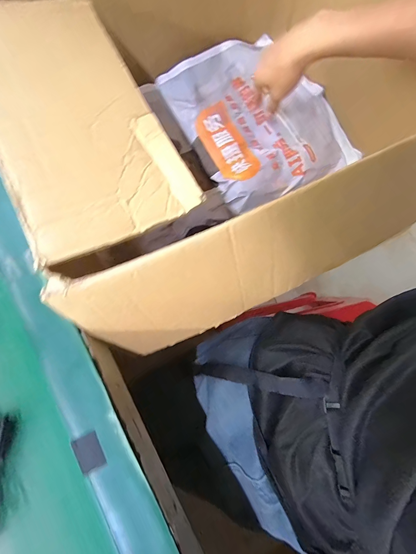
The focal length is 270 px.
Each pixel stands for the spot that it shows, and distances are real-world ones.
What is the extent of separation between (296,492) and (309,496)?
1.5 cm

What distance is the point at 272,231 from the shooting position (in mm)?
274

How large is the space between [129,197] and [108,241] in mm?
58

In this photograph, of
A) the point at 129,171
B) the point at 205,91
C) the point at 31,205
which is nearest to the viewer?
the point at 31,205

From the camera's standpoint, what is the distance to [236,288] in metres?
0.330

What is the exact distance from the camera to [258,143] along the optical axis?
0.512 meters

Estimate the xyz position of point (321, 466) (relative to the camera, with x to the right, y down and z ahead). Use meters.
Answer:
(0.133, 0.224, 0.319)

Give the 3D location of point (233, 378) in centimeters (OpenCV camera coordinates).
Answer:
(4.0, 15.7, 41.8)

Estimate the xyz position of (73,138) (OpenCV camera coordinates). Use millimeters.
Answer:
(-148, -152, 298)

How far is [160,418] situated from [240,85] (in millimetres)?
648

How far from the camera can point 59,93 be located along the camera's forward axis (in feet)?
1.044

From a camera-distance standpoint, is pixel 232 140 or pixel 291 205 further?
pixel 232 140

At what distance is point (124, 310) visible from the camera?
291mm

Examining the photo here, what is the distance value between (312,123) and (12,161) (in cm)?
46.8

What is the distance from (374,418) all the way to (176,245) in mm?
257

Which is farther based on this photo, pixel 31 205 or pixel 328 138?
pixel 328 138

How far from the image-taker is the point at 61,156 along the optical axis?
0.287m

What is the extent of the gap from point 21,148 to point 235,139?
354mm

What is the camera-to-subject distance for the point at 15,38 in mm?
318

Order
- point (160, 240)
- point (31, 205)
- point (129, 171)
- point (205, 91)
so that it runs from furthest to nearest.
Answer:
point (205, 91), point (160, 240), point (129, 171), point (31, 205)

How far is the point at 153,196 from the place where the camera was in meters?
0.297

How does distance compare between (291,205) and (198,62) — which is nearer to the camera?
(291,205)

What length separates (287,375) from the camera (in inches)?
14.75
